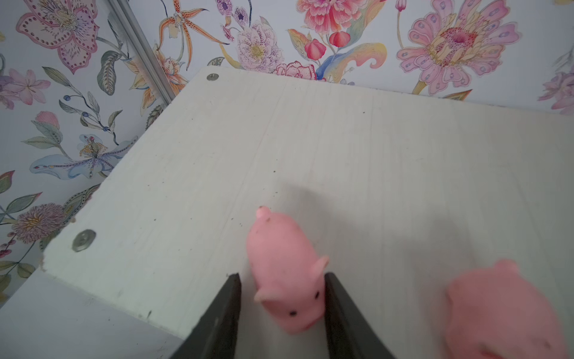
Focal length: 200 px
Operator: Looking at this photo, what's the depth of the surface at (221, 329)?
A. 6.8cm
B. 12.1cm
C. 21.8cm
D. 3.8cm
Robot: A
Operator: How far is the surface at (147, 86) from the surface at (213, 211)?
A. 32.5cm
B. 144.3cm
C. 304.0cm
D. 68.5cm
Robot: D
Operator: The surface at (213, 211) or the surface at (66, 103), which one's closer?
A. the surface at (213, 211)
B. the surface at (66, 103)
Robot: A
